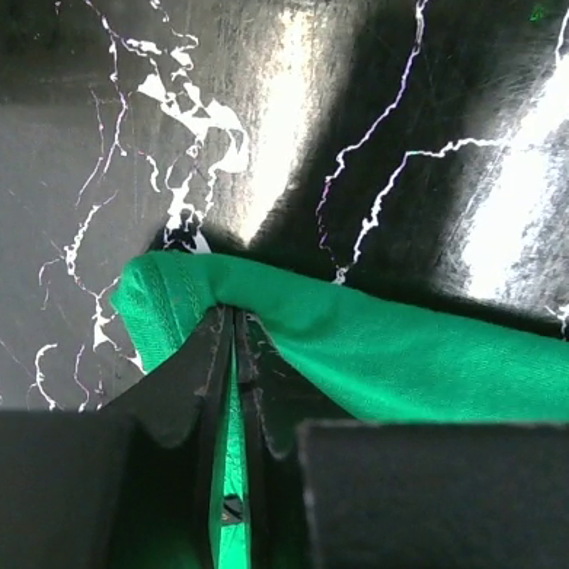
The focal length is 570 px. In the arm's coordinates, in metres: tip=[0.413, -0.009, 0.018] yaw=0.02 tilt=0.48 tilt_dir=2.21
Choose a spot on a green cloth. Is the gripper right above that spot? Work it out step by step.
Green cloth: at (390, 360)
Where the gripper would land: (239, 308)
Gap right in the picture ≈ 0.041 m
Gap up in the picture ≈ 0.001 m
Picture right, in the arm's axes = (cos(yaw), sin(yaw)) = (cos(0.02), sin(0.02)) = (1.000, 0.020)
Picture up, in the arm's axes = (-sin(yaw), cos(yaw)) = (-0.020, 1.000)
Move = gap right × picture right + gap up × picture up = 0.041 × (1.000, 0.020) + 0.001 × (-0.020, 1.000) = (0.041, 0.002) m
Goal = tip + move = (0.413, -0.009) + (0.041, 0.002) = (0.454, -0.007) m
Distance to move = √(0.041² + 0.002²) = 0.041 m
Lined up (within 0.02 m)? 0.041 ≥ 0.02, so no
